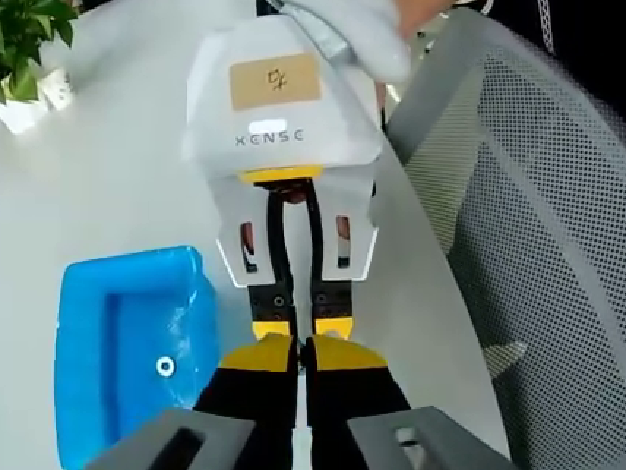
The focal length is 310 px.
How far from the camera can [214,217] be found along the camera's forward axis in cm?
27.0

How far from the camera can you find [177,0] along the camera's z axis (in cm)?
70.8

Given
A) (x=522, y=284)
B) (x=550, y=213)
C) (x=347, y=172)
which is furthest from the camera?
(x=522, y=284)

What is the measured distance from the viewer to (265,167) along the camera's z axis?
0.283ft

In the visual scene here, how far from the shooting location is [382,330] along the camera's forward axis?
215 millimetres

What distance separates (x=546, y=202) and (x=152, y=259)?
29.9cm

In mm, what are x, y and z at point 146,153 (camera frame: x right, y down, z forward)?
(-197, -93, 318)

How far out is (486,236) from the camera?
24.9 centimetres

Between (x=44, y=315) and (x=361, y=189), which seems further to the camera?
(x=44, y=315)

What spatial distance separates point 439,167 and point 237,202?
0.232 meters

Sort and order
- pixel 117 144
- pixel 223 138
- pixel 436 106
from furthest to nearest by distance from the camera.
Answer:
pixel 117 144, pixel 436 106, pixel 223 138

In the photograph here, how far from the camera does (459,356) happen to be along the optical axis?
199 mm

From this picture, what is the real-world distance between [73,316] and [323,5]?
253 millimetres

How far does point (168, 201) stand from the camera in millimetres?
280

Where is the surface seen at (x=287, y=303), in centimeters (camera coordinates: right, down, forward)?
(-1.3, 3.7, 16.0)

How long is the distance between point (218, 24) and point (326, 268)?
2.073ft

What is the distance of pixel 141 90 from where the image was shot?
400 millimetres

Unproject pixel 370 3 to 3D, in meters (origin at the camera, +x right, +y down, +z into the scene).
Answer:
(0.017, -0.064, 0.068)

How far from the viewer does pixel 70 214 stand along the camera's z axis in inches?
10.84

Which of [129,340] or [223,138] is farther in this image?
[129,340]

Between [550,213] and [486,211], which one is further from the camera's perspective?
[486,211]

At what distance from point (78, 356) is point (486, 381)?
30.3 cm

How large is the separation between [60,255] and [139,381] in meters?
0.172
